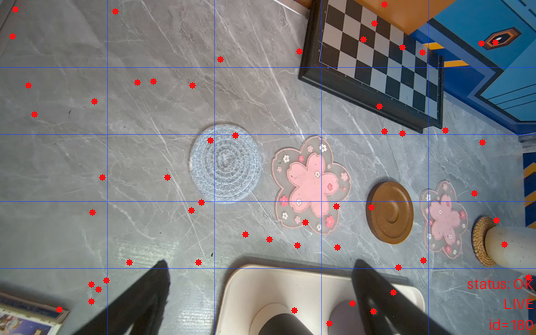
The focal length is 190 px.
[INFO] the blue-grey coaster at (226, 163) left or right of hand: Left
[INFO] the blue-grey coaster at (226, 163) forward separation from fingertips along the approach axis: 0.183 metres
